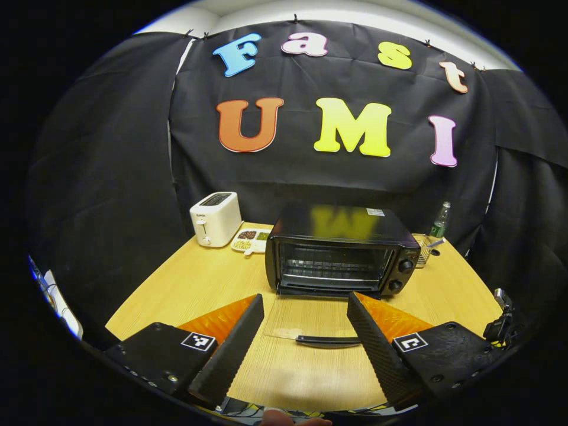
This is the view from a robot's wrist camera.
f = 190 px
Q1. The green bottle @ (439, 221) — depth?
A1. roughly 0.518 m

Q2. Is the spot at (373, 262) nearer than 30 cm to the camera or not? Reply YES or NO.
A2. NO

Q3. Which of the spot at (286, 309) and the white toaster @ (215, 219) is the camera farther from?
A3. the white toaster @ (215, 219)

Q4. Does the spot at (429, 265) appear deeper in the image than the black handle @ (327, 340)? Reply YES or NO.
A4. YES

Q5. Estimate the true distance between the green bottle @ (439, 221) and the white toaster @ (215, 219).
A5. roughly 0.780 m

